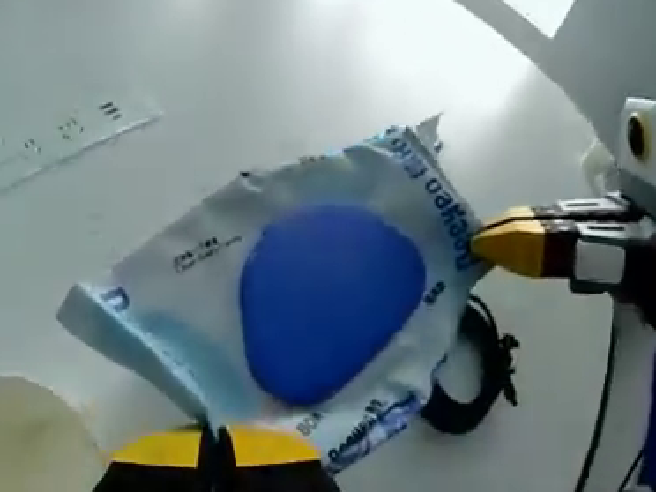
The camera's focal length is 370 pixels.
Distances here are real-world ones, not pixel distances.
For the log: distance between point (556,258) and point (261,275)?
The actual distance between point (556,258) and point (261,275) is close to 16.0 centimeters.
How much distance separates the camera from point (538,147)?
The distance from the camera to point (538,147) is 57.5 centimeters.
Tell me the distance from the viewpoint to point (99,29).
The z-distance from the camera to point (99,29) is 36.5 centimeters.
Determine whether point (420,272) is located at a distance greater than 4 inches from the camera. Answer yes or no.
Yes
